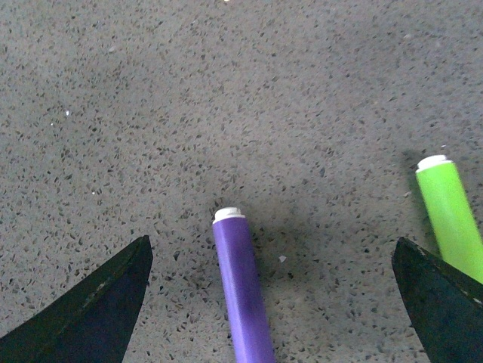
Reaching the purple pen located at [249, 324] means the fingers travel 0.2 inches left, 1.5 inches down and 0.1 inches back.
